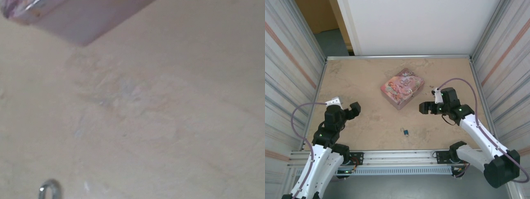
Of the pair the spot at pixel (x=179, y=49) and the spot at pixel (x=8, y=71), the one farther out is the spot at pixel (x=8, y=71).
As the crow flies, the spot at pixel (x=81, y=66) to the spot at pixel (x=8, y=71) is 89 millimeters.
The spot at pixel (x=81, y=66) sits 285 millimeters from the camera.
The spot at pixel (x=70, y=129) appears at a camera distance of 282 millimeters.
The spot at pixel (x=37, y=117) is at a depth of 300 millimeters.
In this image, the depth of the spot at pixel (x=99, y=113) is roughly 271 millimeters.
The spot at pixel (x=245, y=116) appears at a camera distance of 222 millimeters.
